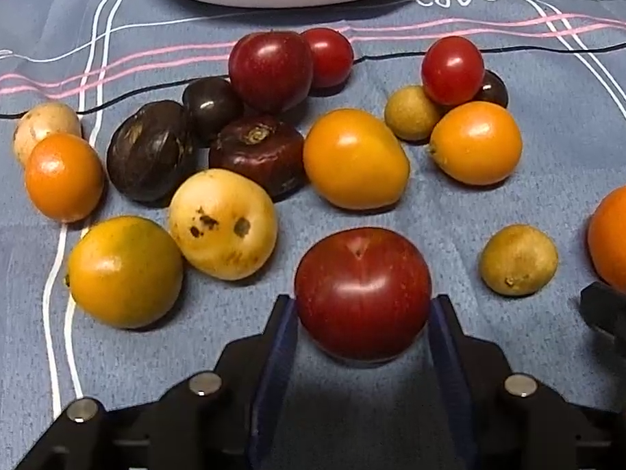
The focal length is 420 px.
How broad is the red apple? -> 39 millimetres
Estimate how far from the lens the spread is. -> 192 millimetres
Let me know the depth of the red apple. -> 111 millimetres
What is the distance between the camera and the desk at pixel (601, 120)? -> 210 millimetres
